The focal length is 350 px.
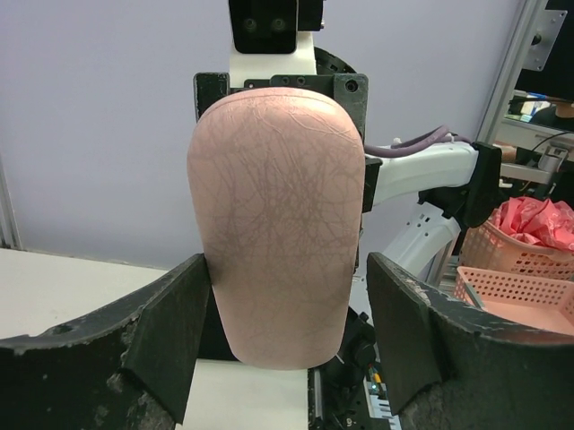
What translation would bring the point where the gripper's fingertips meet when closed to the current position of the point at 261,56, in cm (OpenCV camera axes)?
(-1.8, -12.3, 7.9)

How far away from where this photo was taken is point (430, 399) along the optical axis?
7.9cm

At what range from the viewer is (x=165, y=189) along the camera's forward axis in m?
0.775

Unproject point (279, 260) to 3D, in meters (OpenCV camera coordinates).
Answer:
(-0.005, 0.016, 0.126)

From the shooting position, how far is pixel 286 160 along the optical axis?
10.7 cm

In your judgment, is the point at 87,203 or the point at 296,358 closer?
the point at 296,358

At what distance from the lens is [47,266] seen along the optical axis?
73.4cm

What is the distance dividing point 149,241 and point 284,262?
78.1 cm

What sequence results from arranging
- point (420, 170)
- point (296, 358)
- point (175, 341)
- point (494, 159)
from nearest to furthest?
point (175, 341) → point (296, 358) → point (420, 170) → point (494, 159)

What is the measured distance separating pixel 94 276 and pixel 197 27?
54.0 centimetres

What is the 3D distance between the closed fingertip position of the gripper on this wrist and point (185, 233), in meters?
0.717

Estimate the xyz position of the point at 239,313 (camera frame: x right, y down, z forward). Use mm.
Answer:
(-22, 41, 145)

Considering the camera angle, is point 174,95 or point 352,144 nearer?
point 352,144

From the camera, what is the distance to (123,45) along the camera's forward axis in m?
0.652

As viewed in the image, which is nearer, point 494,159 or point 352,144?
point 352,144

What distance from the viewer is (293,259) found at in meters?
0.125

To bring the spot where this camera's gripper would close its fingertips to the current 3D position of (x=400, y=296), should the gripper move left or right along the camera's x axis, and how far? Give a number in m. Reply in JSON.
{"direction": "right", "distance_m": 0.033}

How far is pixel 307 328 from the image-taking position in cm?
14.8

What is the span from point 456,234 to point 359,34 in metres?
0.401

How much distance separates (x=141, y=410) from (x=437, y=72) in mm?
732

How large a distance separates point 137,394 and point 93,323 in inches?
0.72

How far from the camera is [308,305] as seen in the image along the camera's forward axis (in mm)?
139

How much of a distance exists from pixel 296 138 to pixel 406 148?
0.327 metres

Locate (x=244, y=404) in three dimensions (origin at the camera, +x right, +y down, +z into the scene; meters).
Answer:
(-0.072, 0.284, 0.519)

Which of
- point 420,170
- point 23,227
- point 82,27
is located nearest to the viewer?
point 420,170

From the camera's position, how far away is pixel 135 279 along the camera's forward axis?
741 mm

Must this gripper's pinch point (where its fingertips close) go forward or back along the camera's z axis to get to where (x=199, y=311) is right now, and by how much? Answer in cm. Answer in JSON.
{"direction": "back", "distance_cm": 2.5}
